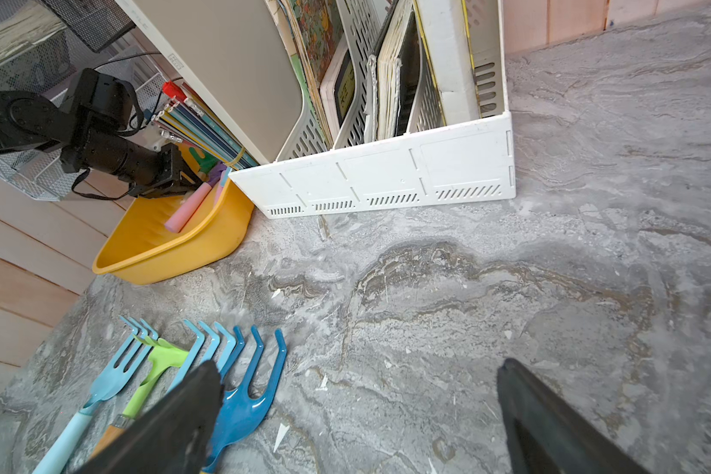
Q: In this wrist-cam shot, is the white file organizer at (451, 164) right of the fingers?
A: Yes
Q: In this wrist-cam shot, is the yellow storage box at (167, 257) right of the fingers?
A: No
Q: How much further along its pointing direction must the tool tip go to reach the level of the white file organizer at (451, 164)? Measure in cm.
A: 20.0 cm
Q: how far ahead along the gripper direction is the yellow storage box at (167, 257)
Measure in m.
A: 0.263 m
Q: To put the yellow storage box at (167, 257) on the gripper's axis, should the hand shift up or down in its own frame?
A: Down
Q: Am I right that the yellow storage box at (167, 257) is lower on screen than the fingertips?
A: No
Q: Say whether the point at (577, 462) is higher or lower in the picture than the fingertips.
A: Lower
